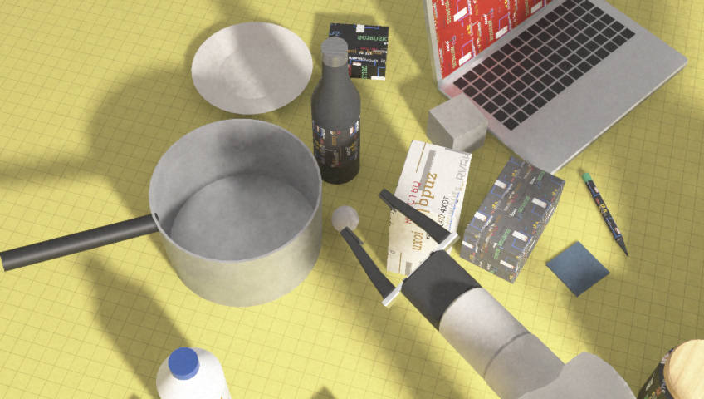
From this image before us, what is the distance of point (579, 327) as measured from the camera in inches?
43.00

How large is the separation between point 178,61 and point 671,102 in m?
0.696

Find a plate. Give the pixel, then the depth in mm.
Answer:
(251, 67), 1306 mm

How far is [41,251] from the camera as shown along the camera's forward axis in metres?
0.991

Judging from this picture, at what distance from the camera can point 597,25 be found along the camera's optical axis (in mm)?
1338

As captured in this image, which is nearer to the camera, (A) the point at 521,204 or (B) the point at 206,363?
(B) the point at 206,363

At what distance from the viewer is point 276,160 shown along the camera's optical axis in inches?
45.98

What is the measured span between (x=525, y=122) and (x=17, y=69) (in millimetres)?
720

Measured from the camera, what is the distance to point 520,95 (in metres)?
1.268

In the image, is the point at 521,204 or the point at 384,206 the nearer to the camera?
the point at 521,204

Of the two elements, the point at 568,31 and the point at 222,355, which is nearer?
the point at 222,355

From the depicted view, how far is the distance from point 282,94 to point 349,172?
16.6 centimetres

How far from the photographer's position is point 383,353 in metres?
1.074

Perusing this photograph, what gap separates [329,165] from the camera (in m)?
1.168

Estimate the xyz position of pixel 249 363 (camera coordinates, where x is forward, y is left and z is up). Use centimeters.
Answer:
(106.7, 11.9, -19.1)

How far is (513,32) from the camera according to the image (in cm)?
132.9

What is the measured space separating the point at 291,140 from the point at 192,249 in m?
0.187

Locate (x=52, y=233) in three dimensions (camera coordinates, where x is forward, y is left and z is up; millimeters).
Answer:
(1162, 379, -43)
